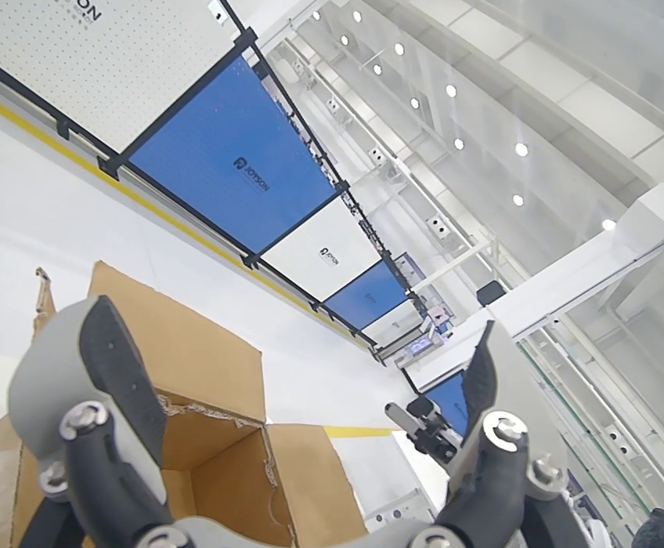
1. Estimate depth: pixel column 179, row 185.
2.558 metres.
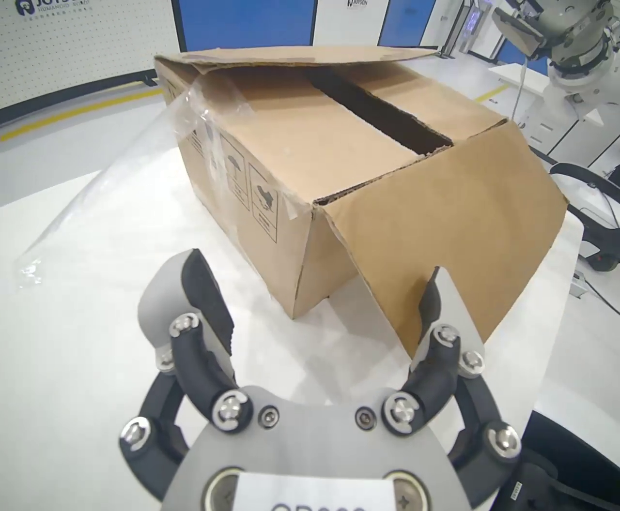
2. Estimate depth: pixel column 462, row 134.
0.219 metres.
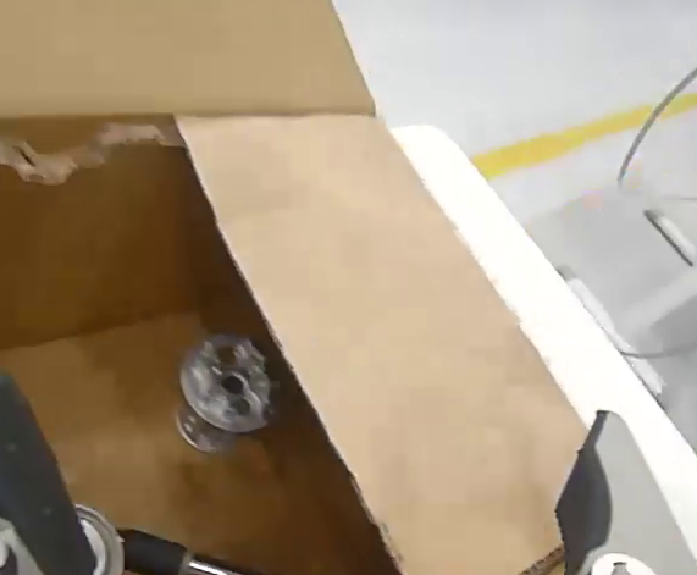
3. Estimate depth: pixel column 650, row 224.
2.264 metres.
